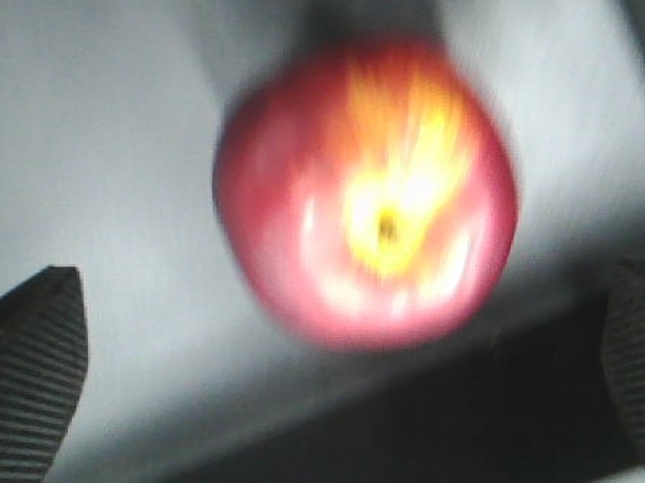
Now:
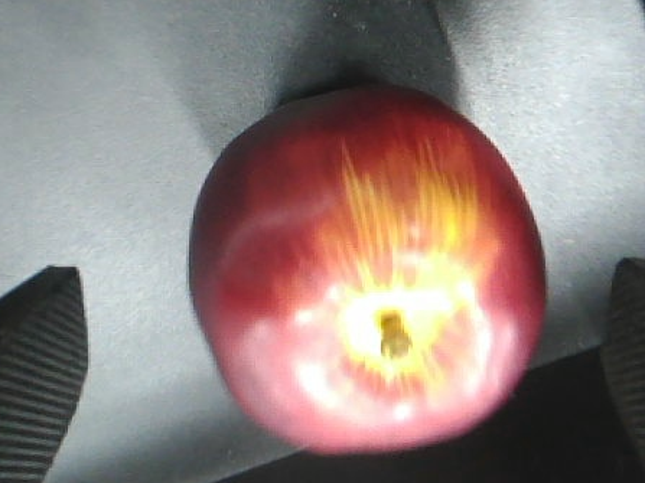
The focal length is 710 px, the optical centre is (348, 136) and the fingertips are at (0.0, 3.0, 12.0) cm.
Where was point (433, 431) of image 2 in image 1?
[421, 328]
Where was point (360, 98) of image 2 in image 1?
[361, 36]
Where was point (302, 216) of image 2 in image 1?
[314, 118]
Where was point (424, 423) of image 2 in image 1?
[414, 318]
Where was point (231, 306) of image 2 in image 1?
[253, 205]
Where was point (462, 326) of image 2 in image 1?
[445, 227]
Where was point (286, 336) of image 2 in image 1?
[299, 229]
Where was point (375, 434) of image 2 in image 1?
[373, 326]
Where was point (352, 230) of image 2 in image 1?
[356, 126]
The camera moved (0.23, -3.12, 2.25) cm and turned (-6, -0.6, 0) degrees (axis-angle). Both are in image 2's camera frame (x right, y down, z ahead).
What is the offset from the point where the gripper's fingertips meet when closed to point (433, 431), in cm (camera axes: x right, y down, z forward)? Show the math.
Same point in image 1: (421, 328)
Lens distortion: small
Corrected for the turn = (421, 328) rotated by (6, 0.6, 0) degrees = (427, 250)
Disparity in y = 250 - 431 = -181 px
Pixels from centre = 250 - 136 = 114 px
Depth = (focal length * move down - pixels from centre * move ahead) / disparity = (710 * (-3.12) - 114 * 2.25) / (-181) = (-2215.2 - 256.5) / (-181) = -2471.7 / (-181) = 13.7 cm
Right of the camera = (x - centre x) * depth / focal length = (433 - 348) * 13.7 / 710 = 1.6 cm
Down from the camera = (y - centre y) * depth / focal length = (431 - 136) * 13.7 / 710 = 5.7 cm
From the fingertips = (right, down, depth) - fingertips = (1.6, 5.7, 13.7) - (0.0, 3.0, 12.0) = (1.6, 2.7, 1.7) cm
Would the fingertips close on that exact spot? no
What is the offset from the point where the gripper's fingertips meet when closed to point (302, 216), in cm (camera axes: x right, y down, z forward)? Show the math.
Same point in image 1: (314, 118)
Lens distortion: small
Corrected for the turn = (314, 118) rotated by (6, 0.6, 0) degrees = (321, 43)
Disparity in y = 43 - 216 = -173 px
Pixels from centre = 43 - 136 = -93 px
Depth = (focal length * move down - pixels from centre * move ahead) / disparity = (710 * (-3.12) - (-93) * 2.25) / (-173) = (-2215.2 - (-209.25)) / (-173) = -2005.95 / (-173) = 11.6 cm
Right of the camera = (x - centre x) * depth / focal length = (302 - 348) * 11.6 / 710 = -0.8 cm
Down from the camera = (y - centre y) * depth / focal length = (216 - 136) * 11.6 / 710 = 1.3 cm
From the fingertips = (right, down, depth) - fingertips = (-0.8, 1.3, 11.6) - (0.0, 3.0, 12.0) = (-0.8, -1.7, -0.4) cm
Would the fingertips close on that exact spot? maybe
